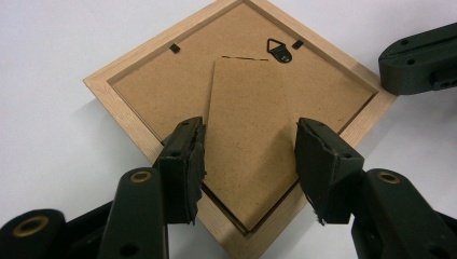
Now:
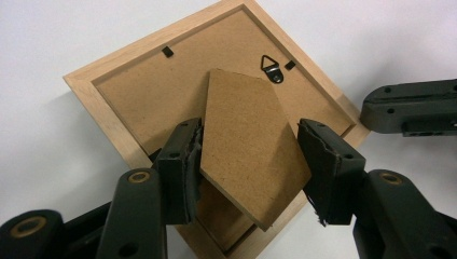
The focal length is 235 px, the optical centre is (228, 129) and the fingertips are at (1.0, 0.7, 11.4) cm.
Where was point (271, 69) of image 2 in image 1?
[277, 50]
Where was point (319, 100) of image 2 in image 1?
[333, 73]
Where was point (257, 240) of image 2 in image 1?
[279, 216]
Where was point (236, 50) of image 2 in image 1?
[241, 38]
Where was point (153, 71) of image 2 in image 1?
[162, 67]
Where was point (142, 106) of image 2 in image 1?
[153, 98]
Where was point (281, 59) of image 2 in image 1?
[288, 40]
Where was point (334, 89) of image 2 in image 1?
[348, 59]
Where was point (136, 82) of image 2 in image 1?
[147, 78]
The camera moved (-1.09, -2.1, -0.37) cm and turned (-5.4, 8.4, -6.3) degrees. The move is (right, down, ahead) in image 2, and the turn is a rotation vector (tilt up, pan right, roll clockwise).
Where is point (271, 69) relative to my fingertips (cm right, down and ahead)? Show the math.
Match in image 1: (277, 50)
Lens distortion: small
Without the rotation = (277, 50) rotated by (5.4, -8.4, 6.3) degrees = (253, 31)
Shift in y = 31 - 69 = -38 px
Pixels from centre = 31 - 129 = -98 px
Depth = (focal length * move down - pixels from centre * move ahead) / shift = (235 * (-2.1) - (-98) * (-0.37)) / (-38) = (-493.5 - 36.26) / (-38) = -529.76 / (-38) = 13.9 cm
Right of the camera = (x - centre x) * depth / focal length = (271 - 228) * 13.9 / 235 = 2.5 cm
Down from the camera = (y - centre y) * depth / focal length = (69 - 129) * 13.9 / 235 = -3.5 cm
From the fingertips = (right, down, depth) - fingertips = (2.5, -3.5, 13.9) - (1.0, 0.7, 11.4) = (1.5, -4.2, 2.5) cm
If I closed now, would that point be between the fingertips? no
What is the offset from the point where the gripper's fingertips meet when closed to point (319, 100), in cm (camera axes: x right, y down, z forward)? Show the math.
Match in image 1: (333, 73)
Lens distortion: small
Without the rotation = (333, 73) rotated by (5.4, -8.4, 6.3) degrees = (302, 63)
Shift in y = 63 - 100 = -37 px
Pixels from centre = 63 - 129 = -66 px
Depth = (focal length * move down - pixels from centre * move ahead) / shift = (235 * (-2.1) - (-66) * (-0.37)) / (-37) = (-493.5 - 24.42) / (-37) = -517.92 / (-37) = 14.0 cm
Right of the camera = (x - centre x) * depth / focal length = (319 - 228) * 14.0 / 235 = 5.4 cm
Down from the camera = (y - centre y) * depth / focal length = (100 - 129) * 14.0 / 235 = -1.7 cm
From the fingertips = (right, down, depth) - fingertips = (5.4, -1.7, 14.0) - (1.0, 0.7, 11.4) = (4.4, -2.4, 2.6) cm
If I closed now, would that point be between the fingertips? no
